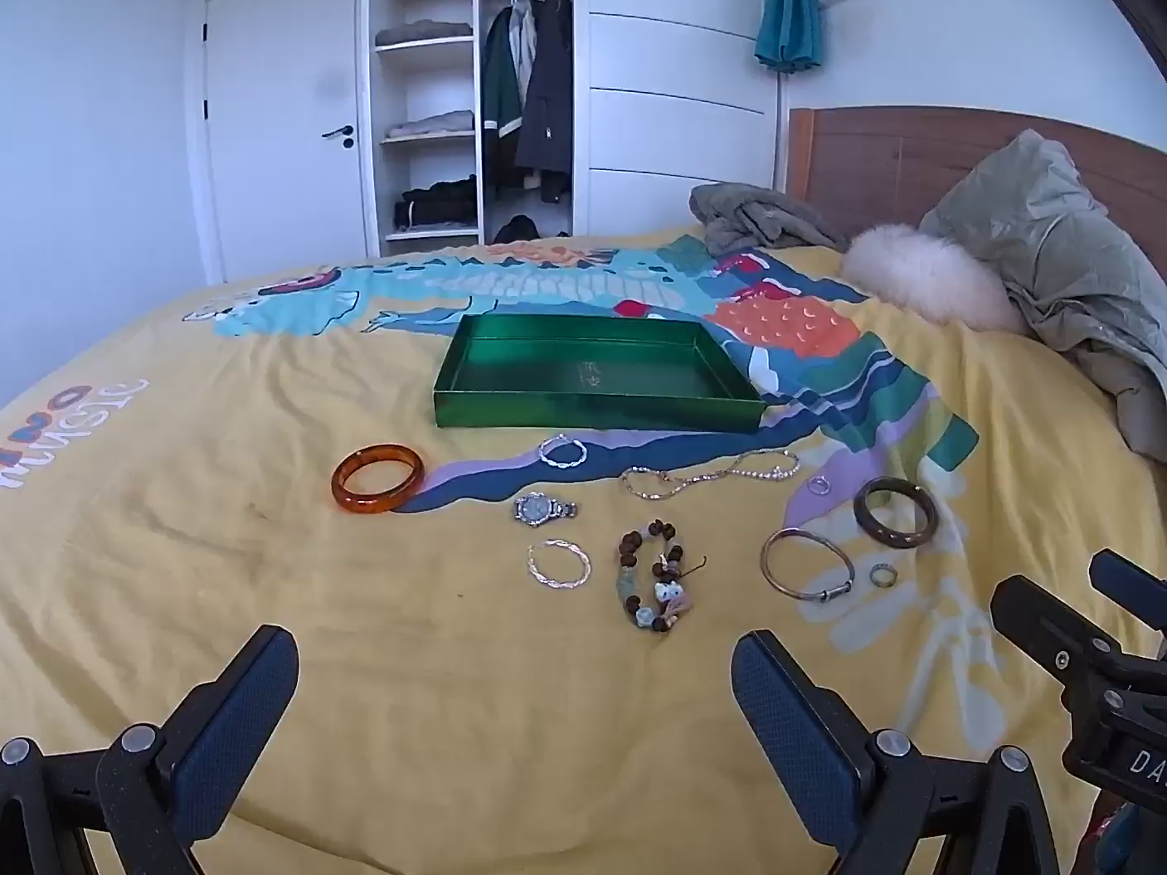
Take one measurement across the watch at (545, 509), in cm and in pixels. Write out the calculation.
Real size ≈ 4.5 cm
Edges: (514, 509), (577, 509)
Size in the image = 577 - 514 = 63 px
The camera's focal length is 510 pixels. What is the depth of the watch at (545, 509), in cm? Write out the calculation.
Distance from the camera = focal length · real size / size in the image = 510 · 4.5 / 63 = 36.4 cm
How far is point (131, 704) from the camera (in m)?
0.214
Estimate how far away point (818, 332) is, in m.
0.558
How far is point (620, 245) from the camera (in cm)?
123.8
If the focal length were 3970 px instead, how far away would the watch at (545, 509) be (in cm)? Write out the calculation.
Distance from the camera = focal length · real size / size in the image = 3970 · 4.5 / 63 = 283.6 cm
